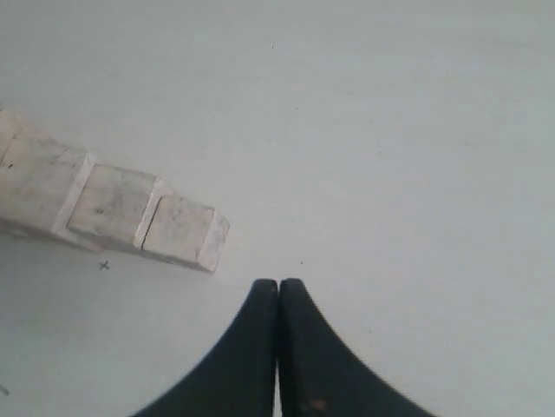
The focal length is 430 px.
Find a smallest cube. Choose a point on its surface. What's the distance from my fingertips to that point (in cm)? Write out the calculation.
Where the fingertips would meet: at (274, 305), depth: about 12.0 cm
Smallest cube: at (187, 232), depth: about 26.9 cm
Forward = object depth - fingertip depth = 26.9 - 12.0 = 14.9 cm
Right of the fingertips: about -5.5 cm
Down from the fingertips: about -0.7 cm
Distance = sqrt(forward^2 + right^2 + down^2) = sqrt(14.9^2 + (-5.5)^2 + (-0.7)^2) = 15.9 cm
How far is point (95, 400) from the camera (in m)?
0.282
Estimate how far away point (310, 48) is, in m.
0.361
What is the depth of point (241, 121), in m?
0.340
